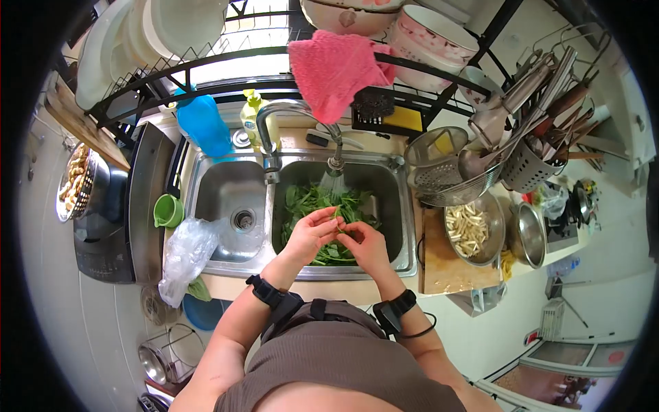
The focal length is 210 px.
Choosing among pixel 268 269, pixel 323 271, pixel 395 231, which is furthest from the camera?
pixel 395 231

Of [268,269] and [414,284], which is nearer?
[268,269]

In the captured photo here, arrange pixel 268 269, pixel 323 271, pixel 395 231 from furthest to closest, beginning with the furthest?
pixel 395 231, pixel 323 271, pixel 268 269

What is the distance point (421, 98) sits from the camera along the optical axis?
1.677 feet

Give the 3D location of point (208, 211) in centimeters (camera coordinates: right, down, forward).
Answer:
(-53.0, 0.4, 71.6)

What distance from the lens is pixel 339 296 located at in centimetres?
53.0

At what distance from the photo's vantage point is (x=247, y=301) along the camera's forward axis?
0.328m

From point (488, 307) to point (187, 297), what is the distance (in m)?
1.666

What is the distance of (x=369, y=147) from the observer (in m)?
0.710

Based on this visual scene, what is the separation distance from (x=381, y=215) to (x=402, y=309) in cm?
47.7

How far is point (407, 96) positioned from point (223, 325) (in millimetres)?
687

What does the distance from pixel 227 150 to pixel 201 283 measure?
1.424 ft

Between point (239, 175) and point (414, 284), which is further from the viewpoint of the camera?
point (239, 175)

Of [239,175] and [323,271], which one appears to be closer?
[323,271]

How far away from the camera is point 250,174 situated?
73.7 cm

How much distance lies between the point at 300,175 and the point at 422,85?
64.3cm

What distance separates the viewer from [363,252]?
0.409 meters

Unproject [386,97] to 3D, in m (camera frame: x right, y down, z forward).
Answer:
(0.115, -0.294, 0.487)

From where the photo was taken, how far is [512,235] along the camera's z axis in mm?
677

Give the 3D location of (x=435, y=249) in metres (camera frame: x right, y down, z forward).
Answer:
(0.304, 0.127, 0.634)

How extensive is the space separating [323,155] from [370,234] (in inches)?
14.86

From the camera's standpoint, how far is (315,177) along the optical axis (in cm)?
84.0

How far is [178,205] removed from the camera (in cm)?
52.7
